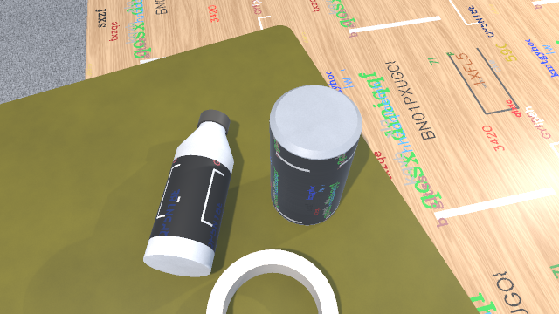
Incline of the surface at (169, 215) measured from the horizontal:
22°
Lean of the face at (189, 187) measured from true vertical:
89°
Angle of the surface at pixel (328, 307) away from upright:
90°
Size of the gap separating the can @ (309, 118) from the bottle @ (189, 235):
3.6 centimeters
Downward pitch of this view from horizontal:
58°
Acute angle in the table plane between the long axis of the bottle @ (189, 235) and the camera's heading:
6°
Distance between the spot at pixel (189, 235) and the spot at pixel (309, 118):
12.8 centimeters
